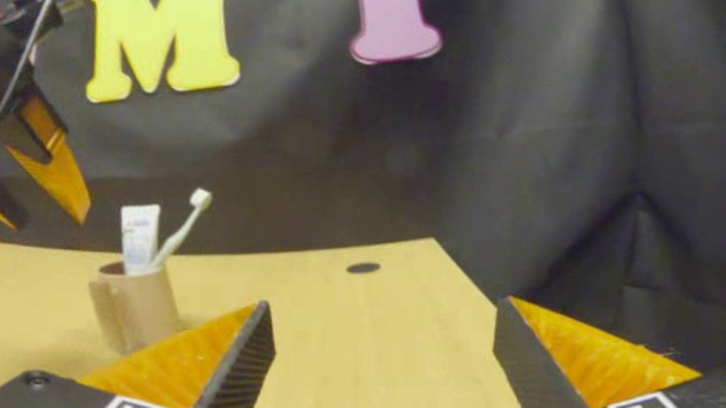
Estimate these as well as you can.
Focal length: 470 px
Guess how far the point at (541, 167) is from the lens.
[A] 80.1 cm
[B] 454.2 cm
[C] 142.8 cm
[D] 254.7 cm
[A]
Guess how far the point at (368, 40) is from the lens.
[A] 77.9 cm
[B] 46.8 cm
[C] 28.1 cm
[A]
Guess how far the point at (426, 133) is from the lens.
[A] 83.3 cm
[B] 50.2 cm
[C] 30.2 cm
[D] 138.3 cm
[A]
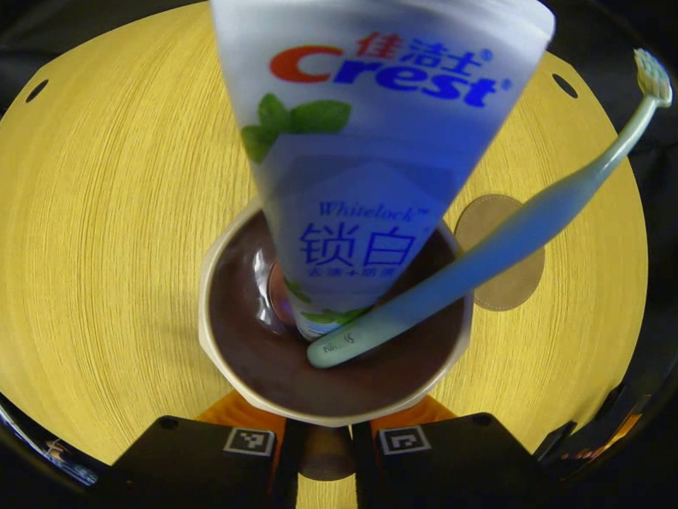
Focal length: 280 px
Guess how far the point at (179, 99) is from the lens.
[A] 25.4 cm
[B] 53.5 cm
[A]
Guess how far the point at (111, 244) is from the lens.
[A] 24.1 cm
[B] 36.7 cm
[A]
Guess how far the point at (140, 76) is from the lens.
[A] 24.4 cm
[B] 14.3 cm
[A]
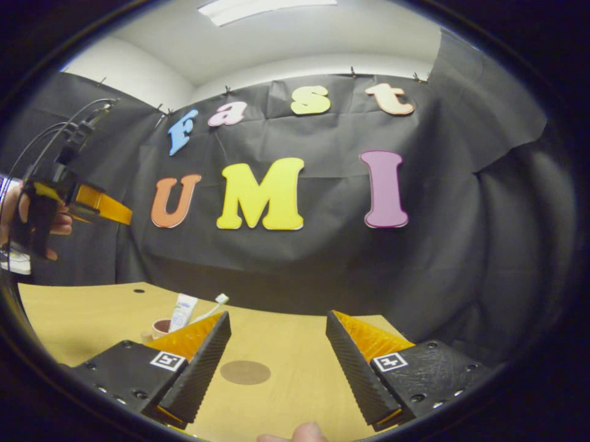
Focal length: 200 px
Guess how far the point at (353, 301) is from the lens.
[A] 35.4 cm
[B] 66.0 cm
[B]
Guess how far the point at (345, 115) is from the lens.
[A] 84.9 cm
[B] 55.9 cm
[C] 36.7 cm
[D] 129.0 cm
[A]
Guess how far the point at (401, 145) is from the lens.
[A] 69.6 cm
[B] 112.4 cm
[A]
